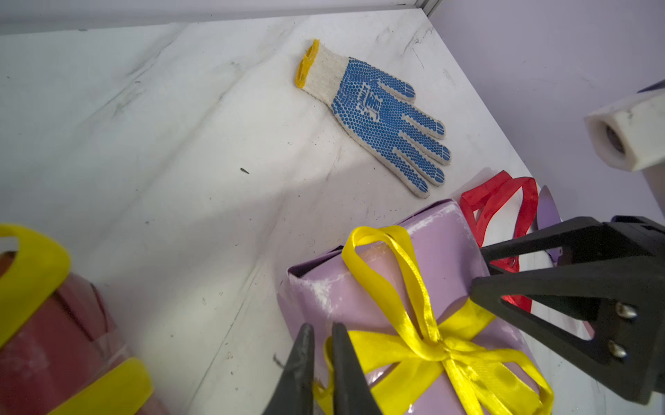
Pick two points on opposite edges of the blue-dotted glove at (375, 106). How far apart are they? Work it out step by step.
True size ≈ 21.1 cm
Endpoints: (310, 47), (440, 165)
Size in pixels = √((440 − 310)² + (165 − 47)²) = 176 px
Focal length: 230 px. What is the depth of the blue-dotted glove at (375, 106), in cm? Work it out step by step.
Distance = focal length × true size ÷ size in pixels = 230 × 21.1 ÷ 176 = 27.6 cm
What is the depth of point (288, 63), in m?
0.257
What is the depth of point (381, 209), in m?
0.248
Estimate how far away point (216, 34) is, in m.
0.230
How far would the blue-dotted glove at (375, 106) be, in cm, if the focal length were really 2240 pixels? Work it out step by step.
Distance = focal length × true size ÷ size in pixels = 2240 × 21.1 ÷ 176 = 268.5 cm
